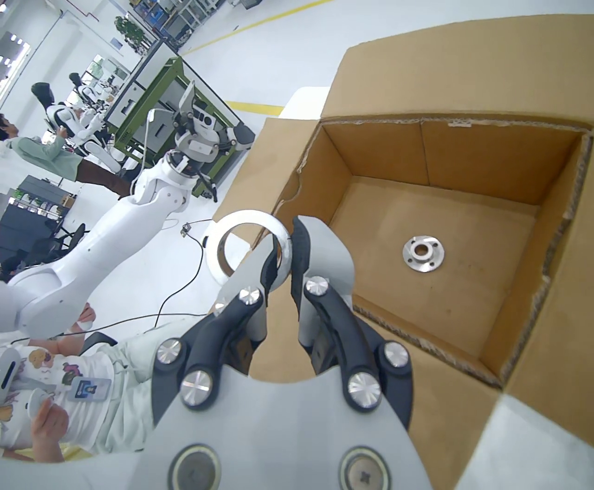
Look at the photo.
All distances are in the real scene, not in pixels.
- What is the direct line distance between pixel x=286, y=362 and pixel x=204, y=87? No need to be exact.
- The 3D distance between pixel x=286, y=362 and pixel x=204, y=87 comes to 2.09 metres.
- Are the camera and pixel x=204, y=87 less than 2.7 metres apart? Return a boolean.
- True
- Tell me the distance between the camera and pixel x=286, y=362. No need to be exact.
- From where the picture was taken, pixel x=286, y=362 is about 0.23 metres away.
